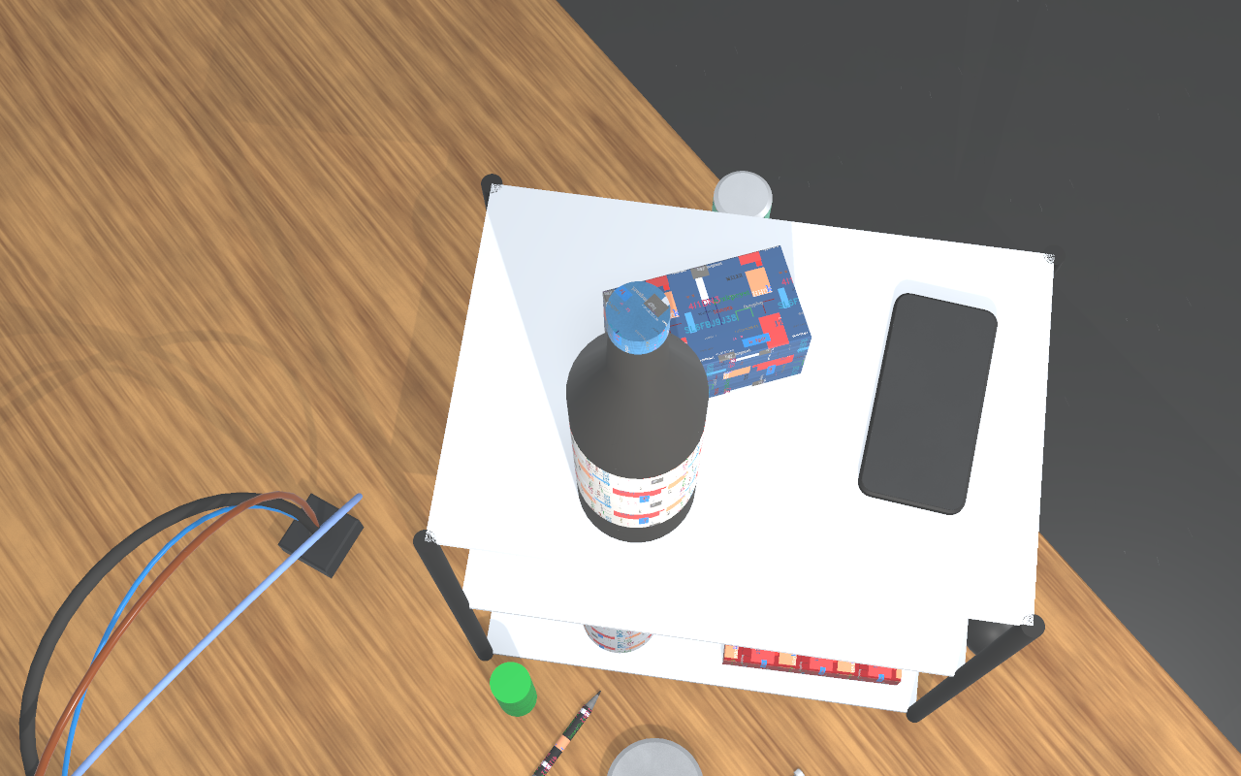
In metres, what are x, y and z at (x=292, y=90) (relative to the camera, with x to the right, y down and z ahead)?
(-0.335, -0.303, 1.590)

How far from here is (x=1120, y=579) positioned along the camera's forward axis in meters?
2.303

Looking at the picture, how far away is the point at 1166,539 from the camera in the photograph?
2.322 m

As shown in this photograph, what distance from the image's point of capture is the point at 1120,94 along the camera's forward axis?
2565mm

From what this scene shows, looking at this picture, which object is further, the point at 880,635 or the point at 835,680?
the point at 835,680

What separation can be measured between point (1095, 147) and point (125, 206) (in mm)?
1616

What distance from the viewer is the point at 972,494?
3.281 ft

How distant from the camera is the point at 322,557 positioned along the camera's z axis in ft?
4.595

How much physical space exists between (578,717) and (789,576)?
0.450 metres

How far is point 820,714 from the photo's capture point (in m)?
1.383

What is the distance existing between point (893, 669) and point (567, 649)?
28.8cm

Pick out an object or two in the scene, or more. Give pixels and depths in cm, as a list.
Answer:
- phone (928, 404): 101.1 cm
- bottle (637, 419): 79.1 cm

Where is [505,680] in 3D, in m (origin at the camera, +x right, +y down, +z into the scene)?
(-0.096, 0.245, 1.306)

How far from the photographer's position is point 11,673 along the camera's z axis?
1.399 m

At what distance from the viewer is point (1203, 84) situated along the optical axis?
8.432ft

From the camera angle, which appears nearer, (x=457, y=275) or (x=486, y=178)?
(x=486, y=178)

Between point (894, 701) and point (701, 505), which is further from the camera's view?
point (894, 701)

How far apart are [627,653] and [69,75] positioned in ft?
2.703
